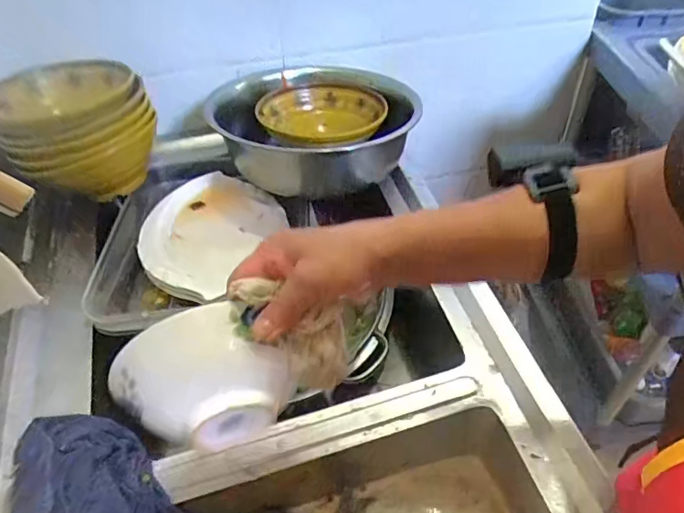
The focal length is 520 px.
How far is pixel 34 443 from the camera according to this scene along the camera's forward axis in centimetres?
54.1

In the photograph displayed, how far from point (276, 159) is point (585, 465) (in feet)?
1.832

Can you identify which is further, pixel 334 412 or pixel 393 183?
pixel 393 183

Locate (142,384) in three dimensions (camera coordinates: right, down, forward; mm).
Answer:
(-142, 92, 380)

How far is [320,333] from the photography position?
0.397 m

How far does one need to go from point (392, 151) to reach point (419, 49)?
0.348 meters

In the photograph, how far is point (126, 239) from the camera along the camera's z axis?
0.747m

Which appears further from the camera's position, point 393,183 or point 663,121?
point 663,121

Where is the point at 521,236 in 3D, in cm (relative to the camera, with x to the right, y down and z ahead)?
(13.8, -1.5, 39.2)

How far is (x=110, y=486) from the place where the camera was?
0.484m

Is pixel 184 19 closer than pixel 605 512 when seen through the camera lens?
No

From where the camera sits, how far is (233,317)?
0.380 metres

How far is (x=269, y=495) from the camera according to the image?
0.603 meters

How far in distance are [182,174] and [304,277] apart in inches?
23.44

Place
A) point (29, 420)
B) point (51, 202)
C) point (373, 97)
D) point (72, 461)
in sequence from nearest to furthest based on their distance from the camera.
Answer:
1. point (72, 461)
2. point (29, 420)
3. point (51, 202)
4. point (373, 97)

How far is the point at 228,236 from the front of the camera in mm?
768

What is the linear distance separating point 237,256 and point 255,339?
350 millimetres

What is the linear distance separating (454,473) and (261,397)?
0.326 metres

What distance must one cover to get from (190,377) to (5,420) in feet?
0.982

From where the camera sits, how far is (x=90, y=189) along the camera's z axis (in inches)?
30.38

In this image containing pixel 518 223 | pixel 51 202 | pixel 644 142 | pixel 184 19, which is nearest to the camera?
pixel 518 223

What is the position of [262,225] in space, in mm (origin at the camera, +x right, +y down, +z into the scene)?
(-119, -47, 804)

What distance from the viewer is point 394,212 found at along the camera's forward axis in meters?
0.849
